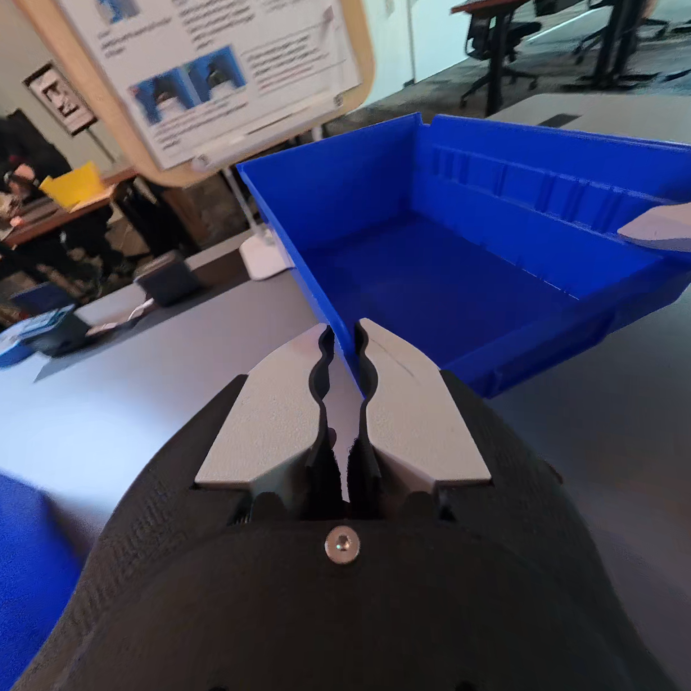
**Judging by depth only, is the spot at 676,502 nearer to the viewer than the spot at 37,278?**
Yep

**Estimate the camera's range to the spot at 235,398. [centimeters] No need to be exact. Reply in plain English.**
Roughly 8 centimeters from the viewpoint.

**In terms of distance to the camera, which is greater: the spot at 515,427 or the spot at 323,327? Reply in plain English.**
That would be the spot at 515,427.

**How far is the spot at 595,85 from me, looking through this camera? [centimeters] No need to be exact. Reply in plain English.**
231 centimeters or so.

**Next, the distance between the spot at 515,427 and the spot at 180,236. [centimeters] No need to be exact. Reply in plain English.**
approx 213 centimeters

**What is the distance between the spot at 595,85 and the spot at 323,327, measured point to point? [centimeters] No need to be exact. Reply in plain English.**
They're about 362 centimeters apart.

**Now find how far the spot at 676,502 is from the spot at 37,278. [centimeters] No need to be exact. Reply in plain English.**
177 centimeters

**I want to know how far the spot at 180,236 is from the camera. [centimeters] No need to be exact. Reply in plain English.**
184 centimeters from the camera.

